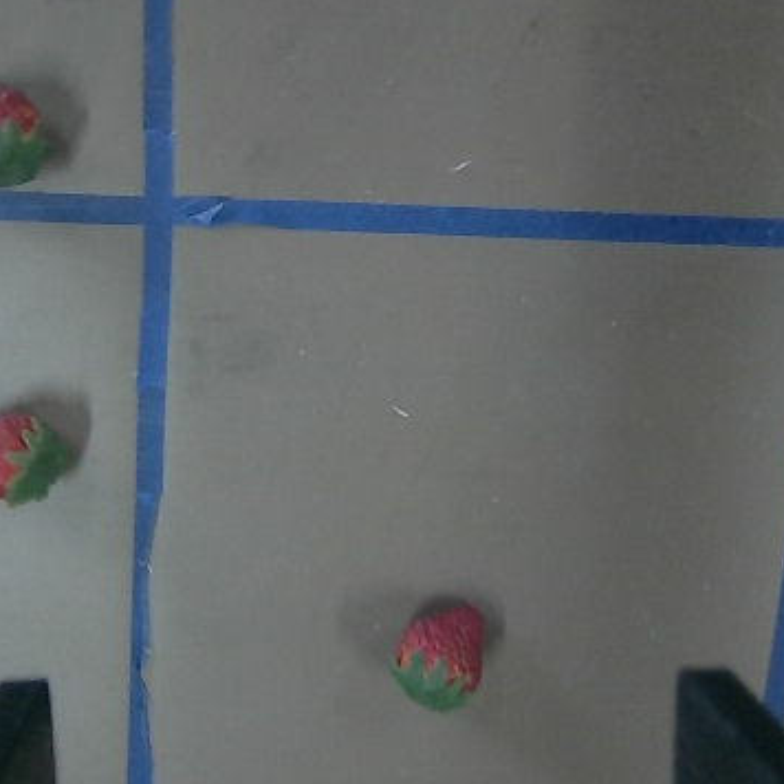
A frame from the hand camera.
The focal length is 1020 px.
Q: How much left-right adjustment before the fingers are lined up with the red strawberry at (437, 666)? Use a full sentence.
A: Lining my fingers up with the red strawberry at (437, 666) takes a sideways move of 4.0 centimeters right.
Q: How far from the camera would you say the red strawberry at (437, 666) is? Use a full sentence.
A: From the viewpoint of this photo, the red strawberry at (437, 666) is 35.2 centimeters away.
